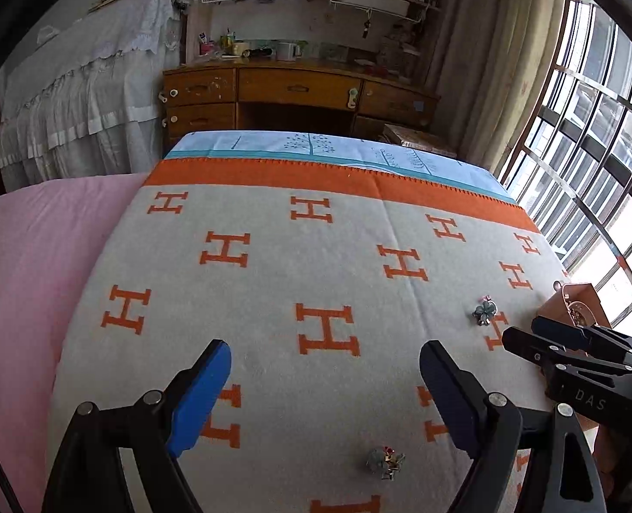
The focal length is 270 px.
### What's the distance to the surface at <450, 113> from the camera position?
1. 60.8 cm 2. 41.3 cm 3. 89.7 cm 4. 132.1 cm
3

### Guess how far the surface at <217, 146> is from the lens.
1. 21.4 cm 2. 39.4 cm
2

### Between the surface at <128, 269> and the surface at <124, 385>, which is nearer the lens?
1. the surface at <128, 269> 2. the surface at <124, 385>
2

### Answer this for the image: the surface at <375, 126> closer to the camera than the surface at <233, 293>?
1. No 2. Yes
1

### What distance separates the surface at <448, 304> from the camera?
1. 41.7 cm 2. 22.9 cm
2

### Please determine how far apart the surface at <450, 113> and the surface at <233, 293> are.
1. 112.6 cm 2. 70.3 cm 3. 180.4 cm
1

### Tell me how far it is between the surface at <375, 126> and the surface at <217, 146>.
1. 342.3 cm 2. 168.3 cm 3. 82.7 cm 4. 40.7 cm
3

